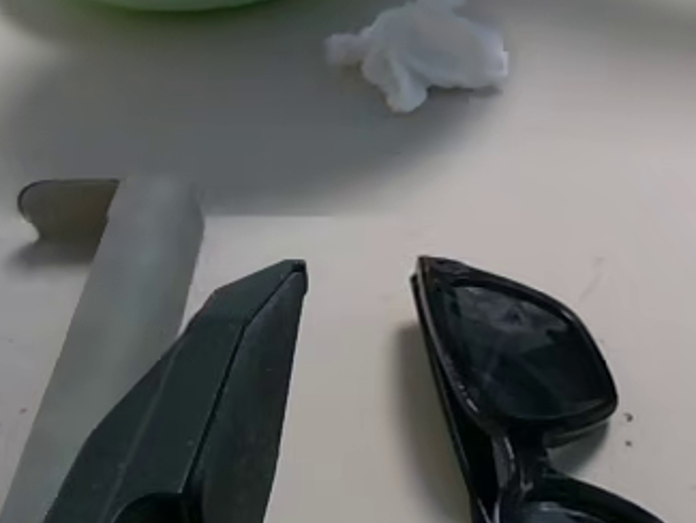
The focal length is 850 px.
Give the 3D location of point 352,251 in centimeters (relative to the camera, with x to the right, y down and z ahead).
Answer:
(0.2, -0.3, 29.1)

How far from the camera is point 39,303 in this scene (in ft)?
0.91

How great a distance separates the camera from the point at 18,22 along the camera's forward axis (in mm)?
410

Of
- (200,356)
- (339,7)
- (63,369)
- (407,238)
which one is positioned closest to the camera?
(200,356)

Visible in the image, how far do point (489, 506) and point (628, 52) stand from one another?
9.01 inches

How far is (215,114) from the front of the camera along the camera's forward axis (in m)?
0.35

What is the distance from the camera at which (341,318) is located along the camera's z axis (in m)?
0.27

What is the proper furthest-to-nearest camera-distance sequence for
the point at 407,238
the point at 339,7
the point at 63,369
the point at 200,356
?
the point at 339,7
the point at 407,238
the point at 63,369
the point at 200,356

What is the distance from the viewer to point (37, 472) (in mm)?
204

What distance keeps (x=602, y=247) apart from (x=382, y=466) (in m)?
0.11

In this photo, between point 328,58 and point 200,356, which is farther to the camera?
point 328,58

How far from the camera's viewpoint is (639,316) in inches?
10.08

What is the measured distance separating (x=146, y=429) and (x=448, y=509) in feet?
0.49

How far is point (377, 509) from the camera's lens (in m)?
0.23

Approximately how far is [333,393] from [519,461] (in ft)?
0.23

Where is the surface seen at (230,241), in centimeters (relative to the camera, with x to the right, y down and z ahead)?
(-3.9, -0.7, 29.8)

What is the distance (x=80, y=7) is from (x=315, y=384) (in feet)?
0.82

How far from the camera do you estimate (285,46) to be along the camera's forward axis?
379 mm

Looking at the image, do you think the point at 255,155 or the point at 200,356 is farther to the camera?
the point at 255,155

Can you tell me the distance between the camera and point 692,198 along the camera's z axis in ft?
0.95

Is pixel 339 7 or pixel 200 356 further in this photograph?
pixel 339 7

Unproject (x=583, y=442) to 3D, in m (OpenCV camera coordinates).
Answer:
(0.065, 0.050, 0.226)

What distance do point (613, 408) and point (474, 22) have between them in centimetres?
18.8
